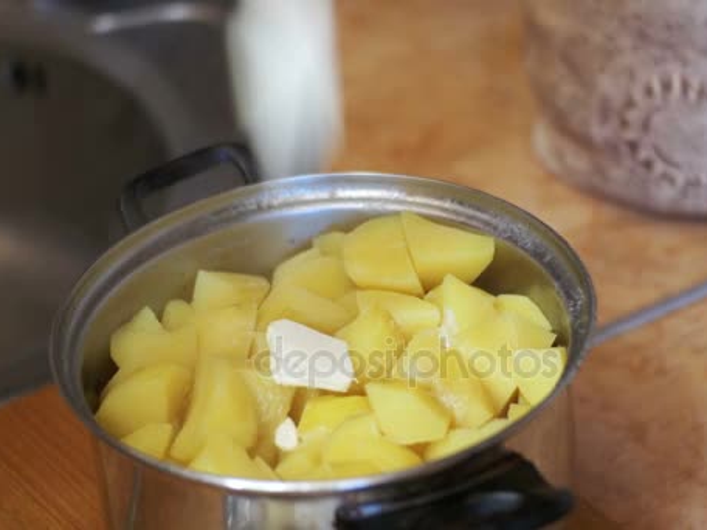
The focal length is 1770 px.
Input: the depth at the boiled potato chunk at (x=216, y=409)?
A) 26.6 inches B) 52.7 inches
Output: A
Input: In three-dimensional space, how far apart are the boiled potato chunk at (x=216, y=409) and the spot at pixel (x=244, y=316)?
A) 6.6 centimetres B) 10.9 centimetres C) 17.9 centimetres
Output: A
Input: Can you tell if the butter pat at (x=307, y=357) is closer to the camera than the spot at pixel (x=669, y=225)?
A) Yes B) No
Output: A
